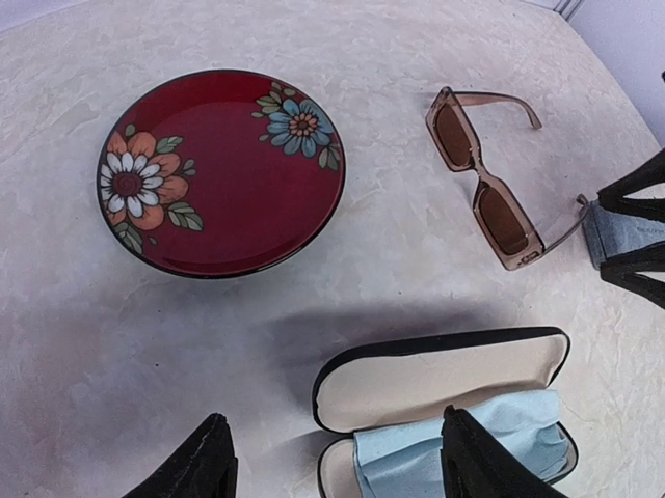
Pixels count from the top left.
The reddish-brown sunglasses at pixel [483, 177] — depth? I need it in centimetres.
23.8 cm.

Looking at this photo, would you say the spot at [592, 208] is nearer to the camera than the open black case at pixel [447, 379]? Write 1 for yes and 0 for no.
0

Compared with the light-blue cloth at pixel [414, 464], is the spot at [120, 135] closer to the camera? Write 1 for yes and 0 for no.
0

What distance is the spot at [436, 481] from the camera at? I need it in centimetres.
15.6 cm.

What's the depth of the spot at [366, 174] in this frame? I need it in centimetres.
25.4 cm.

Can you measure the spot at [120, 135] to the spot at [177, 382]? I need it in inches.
6.3 in.

